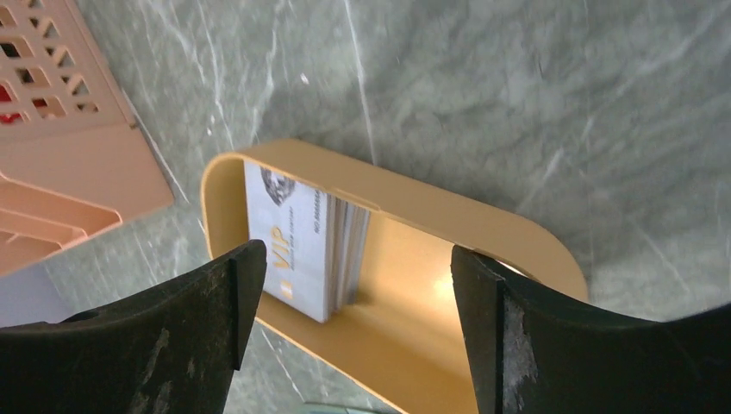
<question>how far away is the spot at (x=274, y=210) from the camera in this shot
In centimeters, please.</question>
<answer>19.2</answer>
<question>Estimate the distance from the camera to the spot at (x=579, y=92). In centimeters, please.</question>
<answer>13.0</answer>
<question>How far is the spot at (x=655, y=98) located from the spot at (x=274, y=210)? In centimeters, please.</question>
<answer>16.3</answer>
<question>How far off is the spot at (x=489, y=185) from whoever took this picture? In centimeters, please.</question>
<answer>16.0</answer>
